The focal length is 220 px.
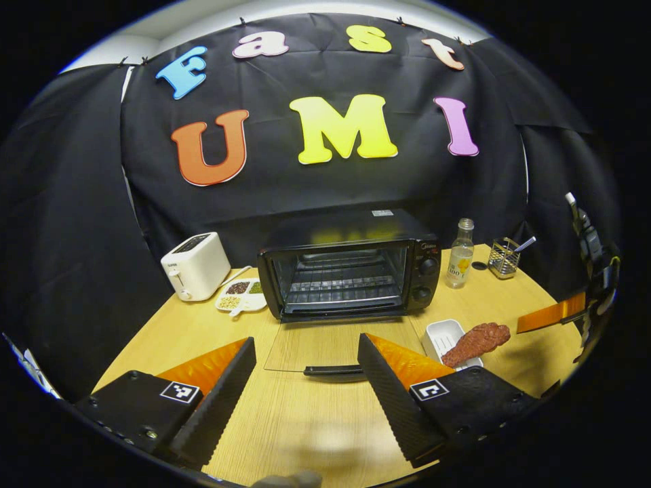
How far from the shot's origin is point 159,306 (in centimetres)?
67.4

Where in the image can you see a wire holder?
(504, 257)

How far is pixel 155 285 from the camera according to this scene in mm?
668

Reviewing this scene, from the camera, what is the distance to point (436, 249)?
1.112ft

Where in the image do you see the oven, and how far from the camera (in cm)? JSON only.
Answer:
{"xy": [349, 273], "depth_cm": 51.2}

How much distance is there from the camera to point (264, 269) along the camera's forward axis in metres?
0.372

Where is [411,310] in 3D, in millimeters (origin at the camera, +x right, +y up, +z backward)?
(188, -160, -419)

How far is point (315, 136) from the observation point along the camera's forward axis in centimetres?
61.8

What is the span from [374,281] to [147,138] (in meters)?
0.937

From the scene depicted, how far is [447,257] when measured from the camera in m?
0.620

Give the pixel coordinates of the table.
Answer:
(296, 427)

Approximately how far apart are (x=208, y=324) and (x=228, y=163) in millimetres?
563

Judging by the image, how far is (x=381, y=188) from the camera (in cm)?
67.5

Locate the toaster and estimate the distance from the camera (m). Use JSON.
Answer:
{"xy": [195, 266], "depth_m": 0.487}

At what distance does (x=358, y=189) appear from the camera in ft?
2.213

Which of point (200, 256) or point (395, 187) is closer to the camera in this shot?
point (200, 256)

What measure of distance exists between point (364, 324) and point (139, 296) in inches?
32.15

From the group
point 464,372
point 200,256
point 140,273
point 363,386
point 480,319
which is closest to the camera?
point 464,372

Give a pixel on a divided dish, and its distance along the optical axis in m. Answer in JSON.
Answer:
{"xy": [241, 296], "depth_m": 0.503}

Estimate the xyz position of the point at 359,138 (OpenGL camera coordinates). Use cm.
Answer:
(11.8, 39.1, -62.7)

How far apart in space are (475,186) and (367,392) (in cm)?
84.3

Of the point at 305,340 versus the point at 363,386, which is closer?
the point at 363,386
